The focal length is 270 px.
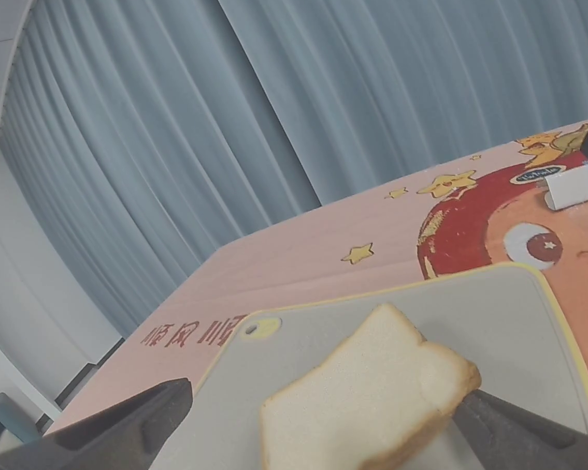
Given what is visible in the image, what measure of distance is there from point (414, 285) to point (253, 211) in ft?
3.485

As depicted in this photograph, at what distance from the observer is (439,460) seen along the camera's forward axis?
75mm

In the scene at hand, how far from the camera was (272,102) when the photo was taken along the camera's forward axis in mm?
885

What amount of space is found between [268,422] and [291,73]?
0.994 metres

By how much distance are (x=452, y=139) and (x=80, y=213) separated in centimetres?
246.3

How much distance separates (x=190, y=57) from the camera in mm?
945

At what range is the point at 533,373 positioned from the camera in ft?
0.263

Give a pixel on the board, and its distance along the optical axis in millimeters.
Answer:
[506, 322], 111 millimeters

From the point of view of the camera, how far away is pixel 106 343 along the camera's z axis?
2.629 m

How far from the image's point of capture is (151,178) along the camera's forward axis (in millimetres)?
1366

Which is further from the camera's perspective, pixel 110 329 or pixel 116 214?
pixel 110 329

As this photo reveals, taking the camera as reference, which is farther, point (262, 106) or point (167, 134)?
point (167, 134)

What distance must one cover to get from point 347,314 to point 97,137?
5.976 feet

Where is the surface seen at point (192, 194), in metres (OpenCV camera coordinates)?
(-0.508, -0.205, 1.312)

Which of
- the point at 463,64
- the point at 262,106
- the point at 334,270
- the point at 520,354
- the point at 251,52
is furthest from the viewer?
the point at 262,106

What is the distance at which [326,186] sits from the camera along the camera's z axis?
0.978 metres

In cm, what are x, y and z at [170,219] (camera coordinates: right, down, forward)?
(-68.9, -9.2, 144.2)

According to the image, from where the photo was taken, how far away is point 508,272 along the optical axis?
13.8 centimetres
